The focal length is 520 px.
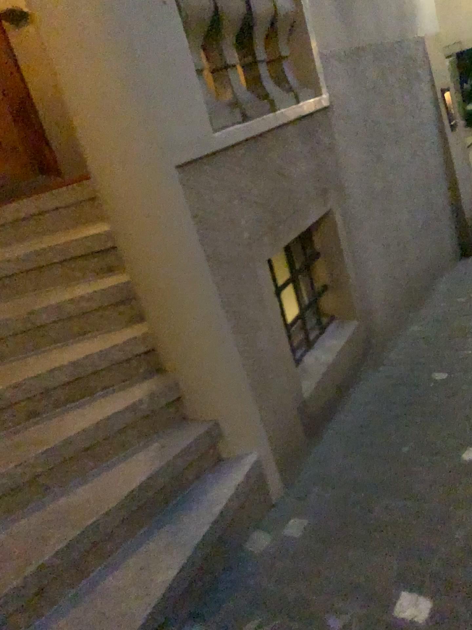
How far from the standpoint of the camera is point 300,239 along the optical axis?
2936 mm

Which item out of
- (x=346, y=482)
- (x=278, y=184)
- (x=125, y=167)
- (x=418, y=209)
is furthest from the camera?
(x=418, y=209)

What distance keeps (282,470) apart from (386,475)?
0.44m

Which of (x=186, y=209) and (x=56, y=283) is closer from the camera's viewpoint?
(x=186, y=209)

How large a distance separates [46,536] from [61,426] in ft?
1.19

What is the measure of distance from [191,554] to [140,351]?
741mm

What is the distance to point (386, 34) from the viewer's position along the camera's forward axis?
4.00 meters

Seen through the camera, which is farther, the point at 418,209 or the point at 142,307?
the point at 418,209

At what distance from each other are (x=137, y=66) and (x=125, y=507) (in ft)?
4.59

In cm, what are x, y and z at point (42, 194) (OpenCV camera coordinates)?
(-89, -53, 243)

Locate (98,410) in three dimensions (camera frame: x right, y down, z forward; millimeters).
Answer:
(-483, 364, 1860)

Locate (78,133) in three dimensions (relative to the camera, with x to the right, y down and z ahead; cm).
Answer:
(-49, -55, 165)

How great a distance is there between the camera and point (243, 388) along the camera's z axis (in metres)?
2.01

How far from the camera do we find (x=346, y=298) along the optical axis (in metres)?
3.04

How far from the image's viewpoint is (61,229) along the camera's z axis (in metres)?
2.37

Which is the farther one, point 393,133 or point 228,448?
point 393,133

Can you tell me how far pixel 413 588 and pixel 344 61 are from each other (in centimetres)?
288

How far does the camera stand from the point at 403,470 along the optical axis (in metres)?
2.16

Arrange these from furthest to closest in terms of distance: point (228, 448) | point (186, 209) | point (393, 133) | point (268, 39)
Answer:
point (393, 133) → point (268, 39) → point (228, 448) → point (186, 209)

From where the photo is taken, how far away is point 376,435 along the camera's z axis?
247 cm

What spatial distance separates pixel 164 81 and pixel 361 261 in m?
1.97

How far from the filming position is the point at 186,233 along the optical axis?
1799mm

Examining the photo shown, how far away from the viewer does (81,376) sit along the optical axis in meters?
1.99
